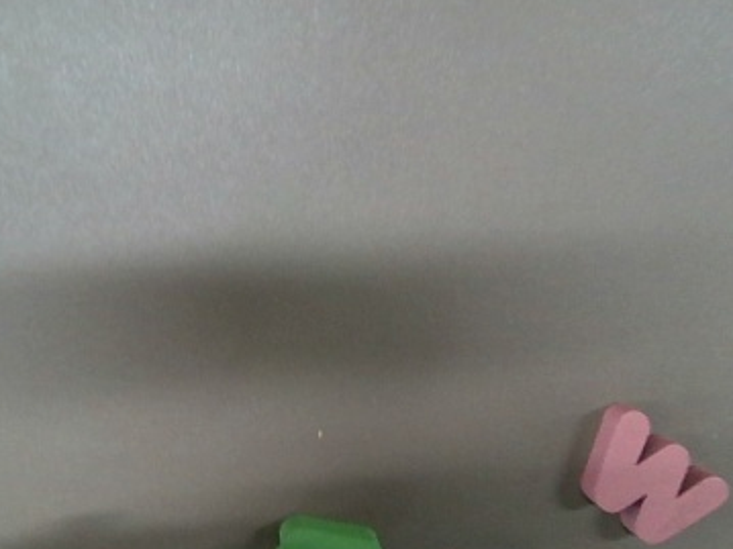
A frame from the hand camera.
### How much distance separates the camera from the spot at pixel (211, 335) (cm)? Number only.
17.8

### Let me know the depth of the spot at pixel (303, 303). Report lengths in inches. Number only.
7.2

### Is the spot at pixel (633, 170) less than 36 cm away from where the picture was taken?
yep

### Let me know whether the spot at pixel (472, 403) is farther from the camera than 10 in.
nope

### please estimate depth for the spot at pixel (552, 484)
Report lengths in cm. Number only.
19.9

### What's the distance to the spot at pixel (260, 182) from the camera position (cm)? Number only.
17.7

